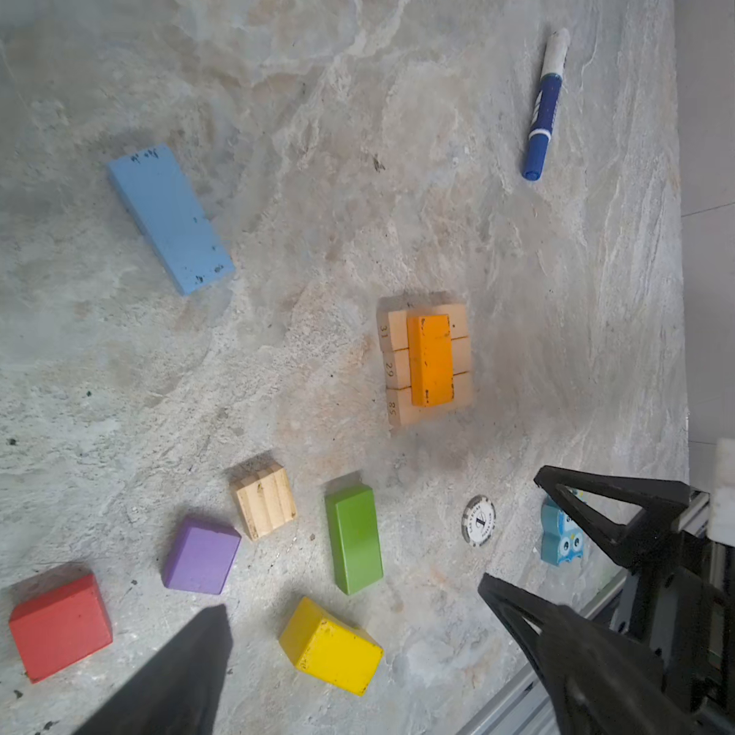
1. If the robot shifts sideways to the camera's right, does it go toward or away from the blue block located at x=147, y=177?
away from
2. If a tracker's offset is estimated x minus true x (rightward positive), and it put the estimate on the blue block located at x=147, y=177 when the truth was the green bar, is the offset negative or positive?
negative
